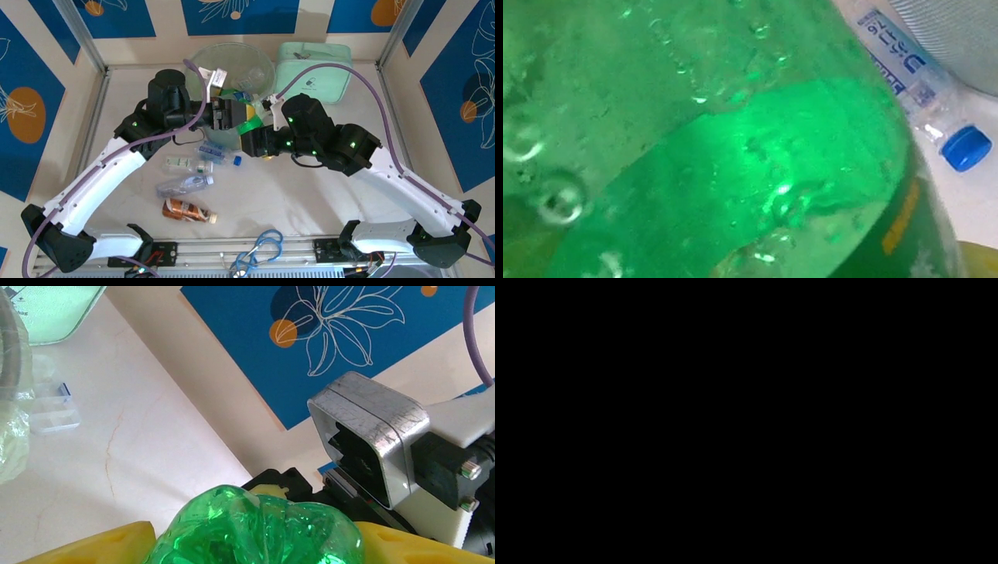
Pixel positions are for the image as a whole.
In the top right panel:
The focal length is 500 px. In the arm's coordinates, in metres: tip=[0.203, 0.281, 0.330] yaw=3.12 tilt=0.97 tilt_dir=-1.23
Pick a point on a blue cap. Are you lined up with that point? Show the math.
Blue cap: at (967, 149)
Going straight down, the gripper lands at: (763, 263)
Error right in the image ≈ 0.020 m
Error up in the image ≈ 0.093 m
Image right, in the arm's axes = (cos(yaw), sin(yaw)) = (cos(3.12), sin(3.12)) = (-1.000, 0.022)
Image up, in the arm's axes = (-sin(yaw), cos(yaw)) = (-0.022, -1.000)
Move = error right × image right + error up × image up = 0.020 × (-1.000, 0.022) + 0.093 × (-0.022, -1.000) = (-0.022, -0.093) m
New position = tip + move = (0.203, 0.281) + (-0.022, -0.093) = (0.181, 0.188) m
Length of the move = √((-0.022)² + (-0.093)²) = 0.096 m
Lined up (within 0.02 m)? 0.096 ≥ 0.02, so no
